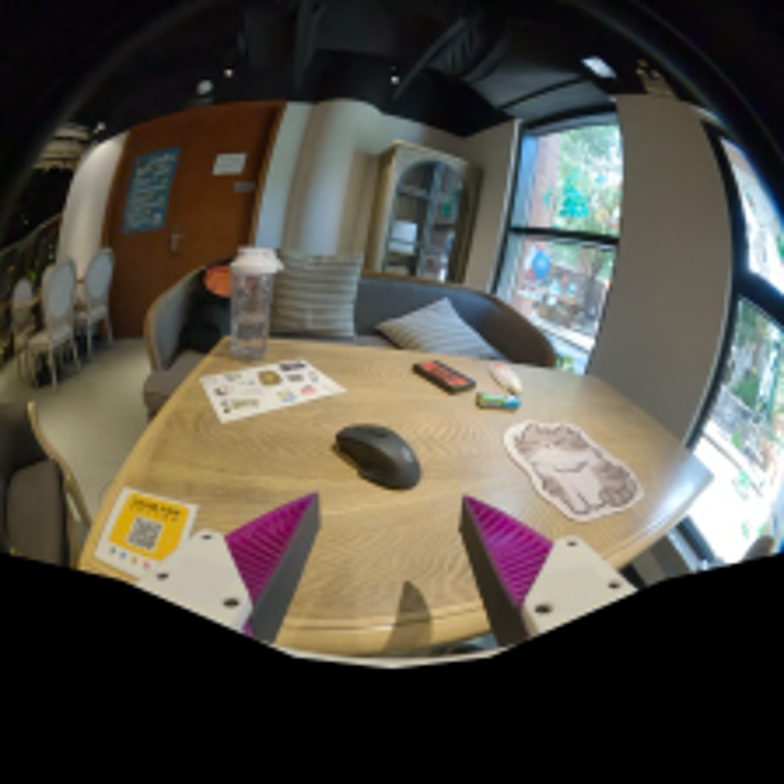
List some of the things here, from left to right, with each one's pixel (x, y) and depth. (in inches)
- clear plastic bottle: [253, 271]; 18.8 in
- white sticker sheet: [281, 383]; 20.1 in
- striped pillow: [309, 292]; 53.6 in
- black computer mouse: [376, 453]; 13.4 in
- gray sofa: [379, 295]; 60.2 in
- wooden display cabinet: [428, 201]; 82.9 in
- striped pillow: [435, 327]; 58.1 in
- cat-shaped paper mat: [565, 463]; 16.7 in

